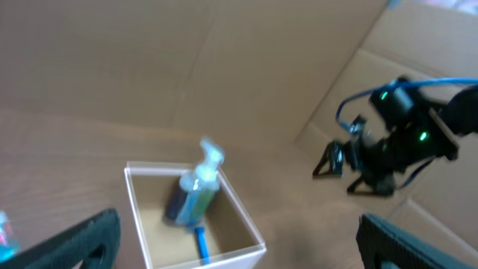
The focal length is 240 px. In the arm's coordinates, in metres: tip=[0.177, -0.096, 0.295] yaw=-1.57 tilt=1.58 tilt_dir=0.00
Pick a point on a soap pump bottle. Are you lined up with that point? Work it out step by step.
Soap pump bottle: at (188, 205)
Spot straight below the gripper: below the image
Gap right in the image ≈ 0.025 m
Gap up in the image ≈ 0.267 m
Image right, in the arm's axes = (cos(yaw), sin(yaw)) = (cos(-1.57), sin(-1.57)) = (0.001, -1.000)
Image up, in the arm's axes = (-sin(yaw), cos(yaw)) = (1.000, 0.001)
Move = gap right · image right + gap up · image up = 0.025 · (0.001, -1.000) + 0.267 · (1.000, 0.001) = (0.267, -0.025) m
Target = tip + move = (0.177, -0.096) + (0.267, -0.025) = (0.444, -0.121) m
Distance to move = √(0.267² + (-0.025)²) = 0.268 m
Lined up (within 0.02 m)? 0.268 ≥ 0.02, so no
